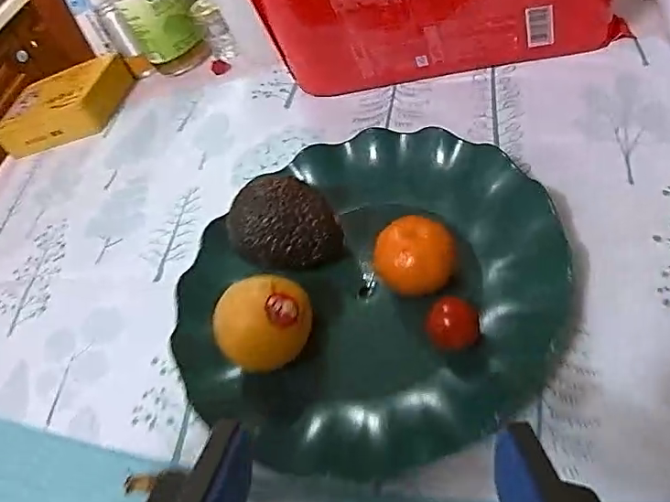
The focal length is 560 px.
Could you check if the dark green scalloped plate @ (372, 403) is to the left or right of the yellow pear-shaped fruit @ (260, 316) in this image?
right
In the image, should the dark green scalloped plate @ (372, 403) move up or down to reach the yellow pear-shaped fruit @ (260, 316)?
up
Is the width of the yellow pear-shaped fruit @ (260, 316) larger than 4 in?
nope
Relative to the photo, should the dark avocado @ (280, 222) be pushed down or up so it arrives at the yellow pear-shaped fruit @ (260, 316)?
down
